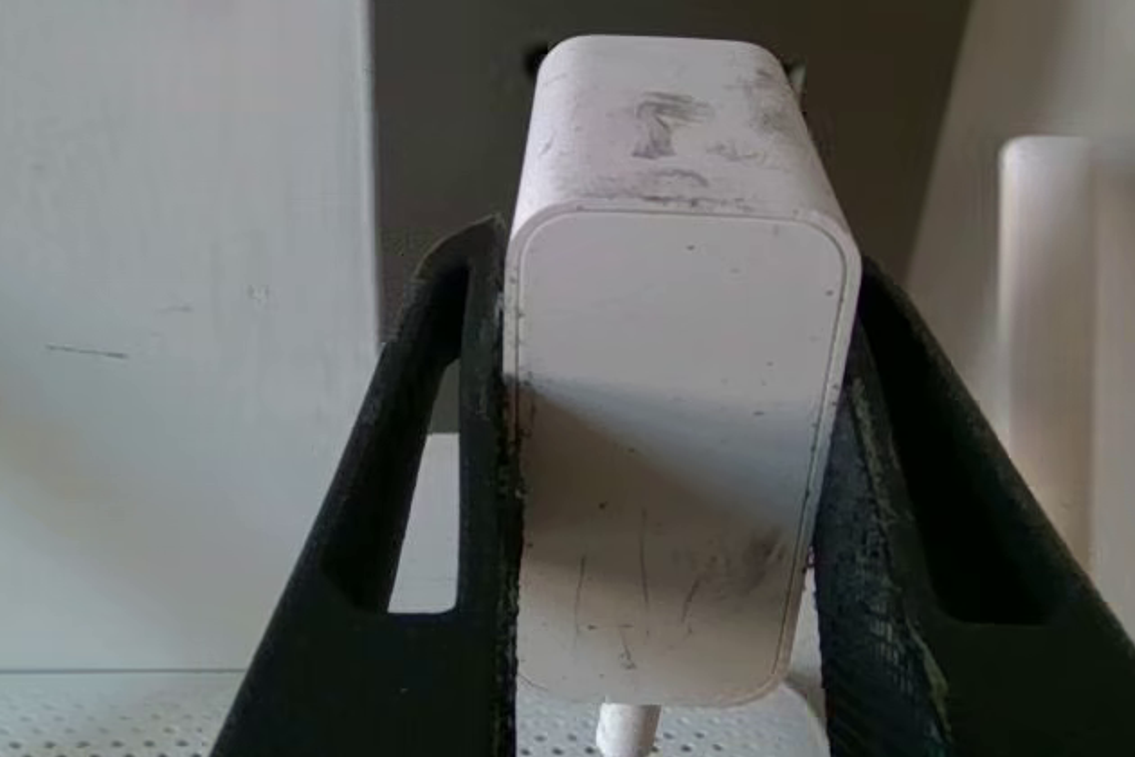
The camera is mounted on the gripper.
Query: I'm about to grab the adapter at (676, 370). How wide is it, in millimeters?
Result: 29 millimeters.
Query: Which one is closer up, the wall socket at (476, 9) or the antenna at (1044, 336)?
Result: The wall socket.
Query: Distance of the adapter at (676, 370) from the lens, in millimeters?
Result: 101 millimeters.
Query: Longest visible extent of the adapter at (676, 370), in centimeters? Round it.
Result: 7 centimeters.
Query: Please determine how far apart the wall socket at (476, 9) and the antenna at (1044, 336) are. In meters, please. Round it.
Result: 0.11 meters.
